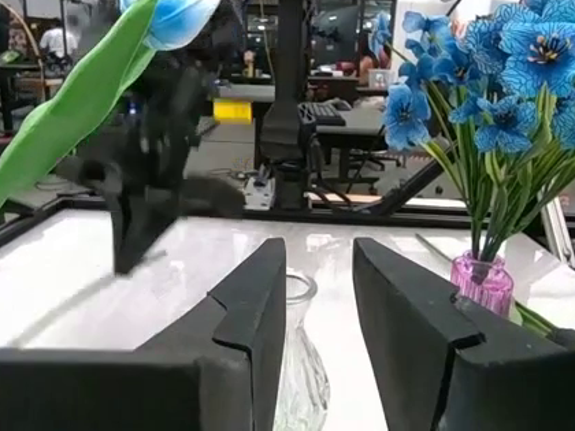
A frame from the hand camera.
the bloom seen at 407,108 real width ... 2.6 centimetres
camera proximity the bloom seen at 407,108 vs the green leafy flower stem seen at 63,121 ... the green leafy flower stem
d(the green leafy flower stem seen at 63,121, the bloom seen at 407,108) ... 18.3 centimetres
